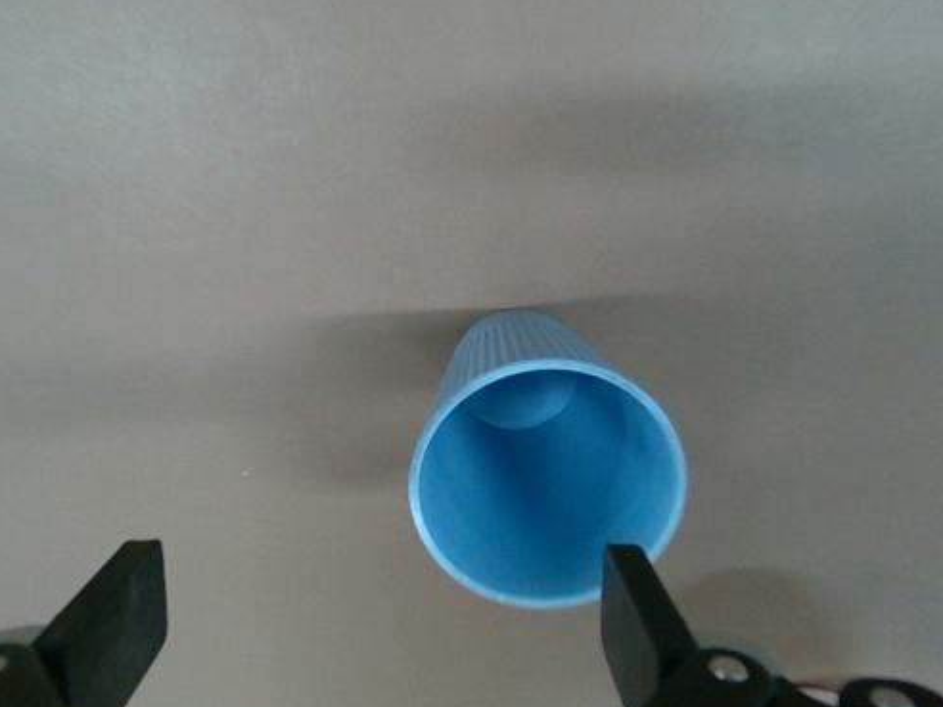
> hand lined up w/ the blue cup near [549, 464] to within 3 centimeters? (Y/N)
N.
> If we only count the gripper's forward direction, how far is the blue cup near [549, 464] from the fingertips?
Roughly 13.1 centimeters.
